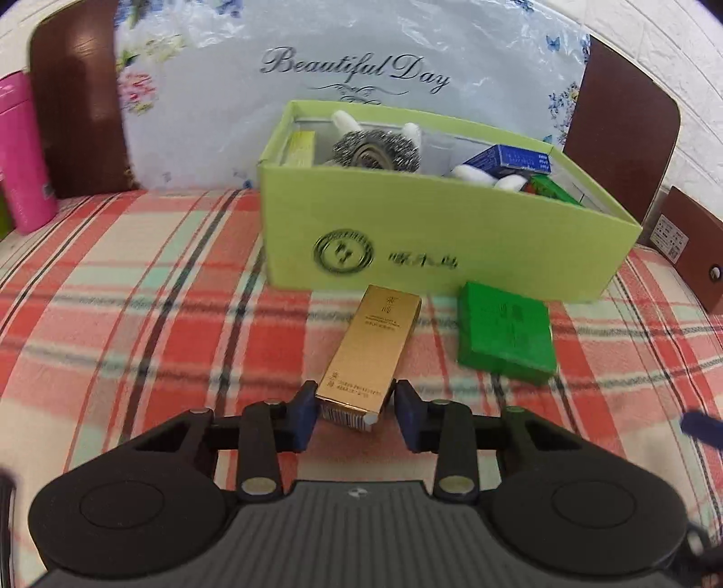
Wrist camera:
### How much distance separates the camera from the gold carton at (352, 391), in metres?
0.136 metres.

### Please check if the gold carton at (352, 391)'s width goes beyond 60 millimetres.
No.

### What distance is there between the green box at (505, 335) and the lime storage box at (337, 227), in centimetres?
11.5 centimetres.

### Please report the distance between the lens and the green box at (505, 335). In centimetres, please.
18.4 centimetres.

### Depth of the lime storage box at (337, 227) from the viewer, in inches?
7.1 inches.

